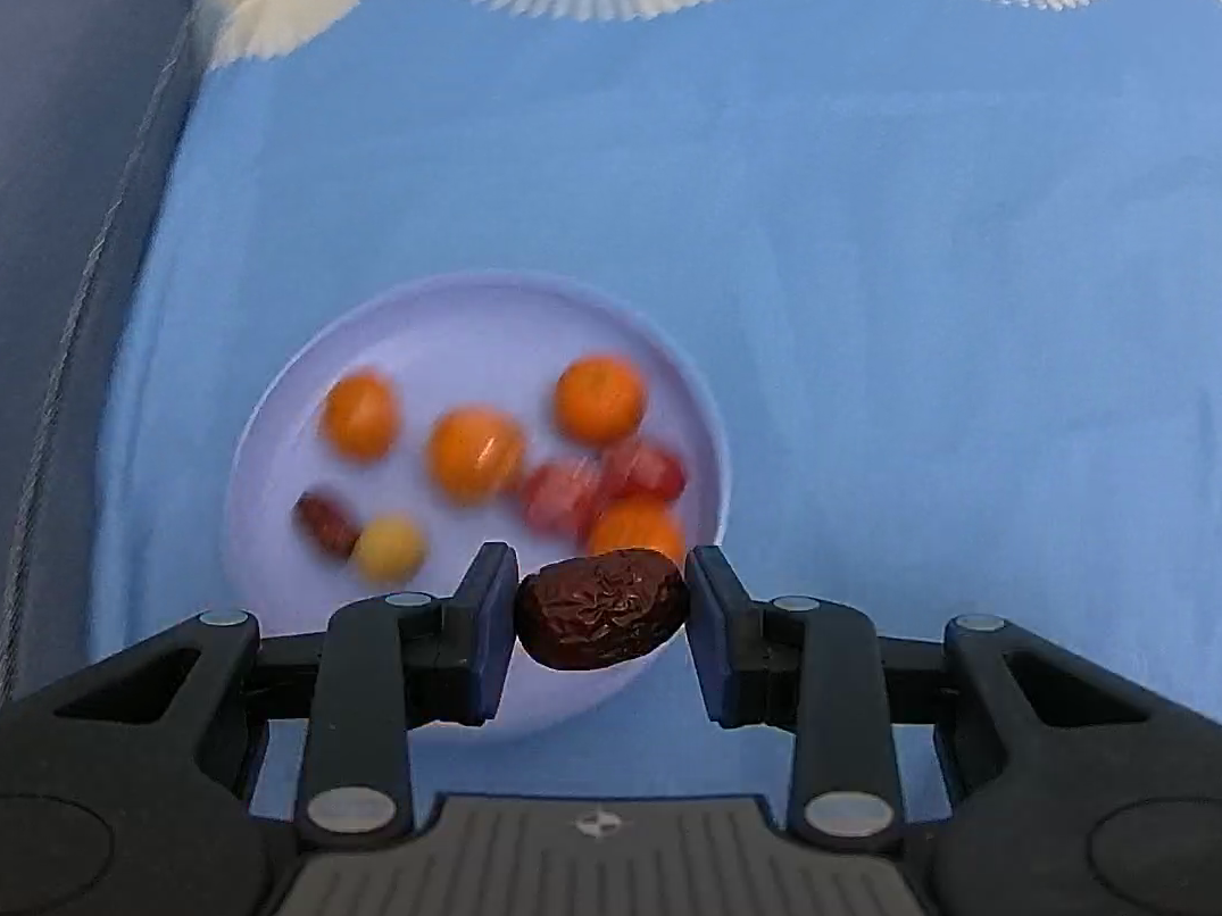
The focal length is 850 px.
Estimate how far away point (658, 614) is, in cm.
13.0
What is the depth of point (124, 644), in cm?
29.0
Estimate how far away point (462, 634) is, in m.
0.102
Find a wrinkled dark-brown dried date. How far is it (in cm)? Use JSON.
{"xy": [601, 608], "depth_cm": 13.0}
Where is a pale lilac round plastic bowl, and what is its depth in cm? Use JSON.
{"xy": [268, 440], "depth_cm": 33.9}
